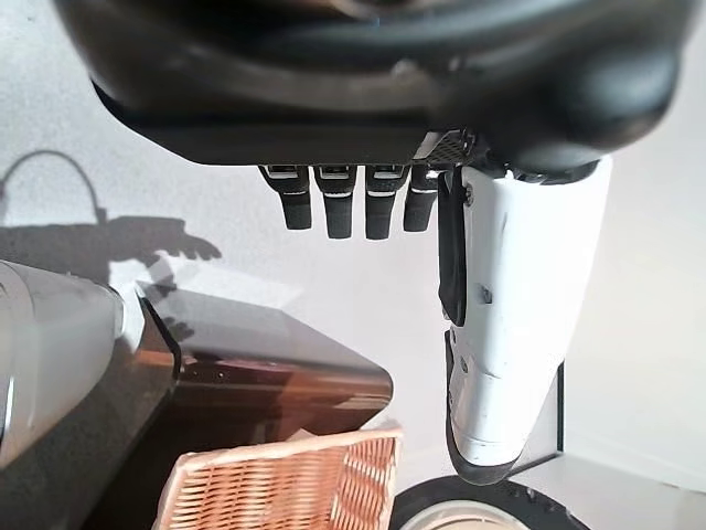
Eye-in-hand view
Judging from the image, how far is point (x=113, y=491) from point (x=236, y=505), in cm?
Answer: Approximately 12.6 cm
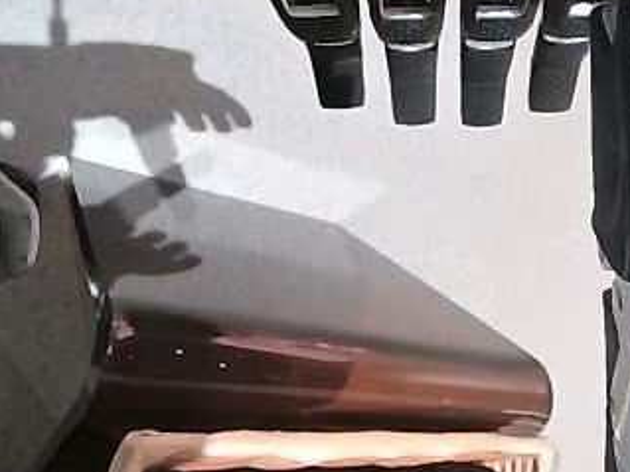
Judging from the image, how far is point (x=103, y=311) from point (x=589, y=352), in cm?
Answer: Approximately 89.0 cm
